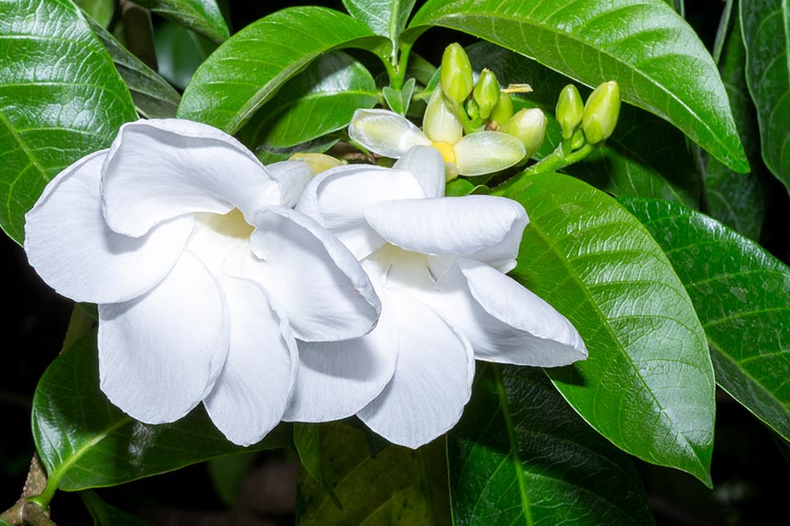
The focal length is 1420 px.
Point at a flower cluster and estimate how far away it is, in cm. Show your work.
Location: (289, 286)
Edge pixels: (30, 239), (580, 341)
Size in the image = sqrt((580 - 30)^2 + (341 - 239)^2) = 559 px
Physical size: about 12.1 cm
Depth = focal length * physical size / size in the image = 1420 * 12.1 / 559 = 30.7 cm
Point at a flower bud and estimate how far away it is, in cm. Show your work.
Location: (601, 112)
Edge pixels: (592, 143), (611, 81)
Size in the image = sqrt((611 - 592)^2 + (143 - 81)^2) = 65 px
Physical size: about 1.5 cm
Depth = focal length * physical size / size in the image = 1420 * 1.5 / 65 = 32.8 cm
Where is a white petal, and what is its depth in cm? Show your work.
Location: (179, 175)
Edge pixels: (104, 177), (270, 175)
Size in the image = sqrt((270 - 104)^2 + (177 - 175)^2) = 166 px
Physical size: about 3.5 cm
Depth = focal length * physical size / size in the image = 1420 * 3.5 / 166 = 29.9 cm
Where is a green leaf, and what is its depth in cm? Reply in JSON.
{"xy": [594, 39], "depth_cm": 35.0}
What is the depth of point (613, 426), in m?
0.32
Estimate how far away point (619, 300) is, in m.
0.32
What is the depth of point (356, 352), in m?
0.31
